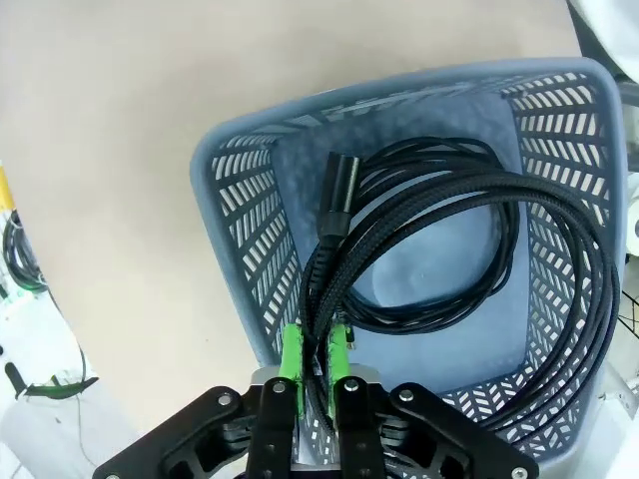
i need the depth for the grey-blue perforated plastic basket at (231, 189)
Roughly is fine.
19 cm.
I need to know: is the surface at (78, 228) nearer the camera than the surface at (333, 270) is?
No.
Does the surface at (337, 333) lie farther from the camera than the surface at (536, 286)?
No.
What is the range offset of the surface at (48, 182) behind the surface at (133, 68)? Roughly is fine.
4 cm.
Depth estimate for the surface at (29, 274), please. Roughly is fine.
48 cm.
How much distance lies between the grey-blue perforated plastic basket at (231, 189) and the surface at (48, 182), point to point? Roughly is fine.
26 cm.
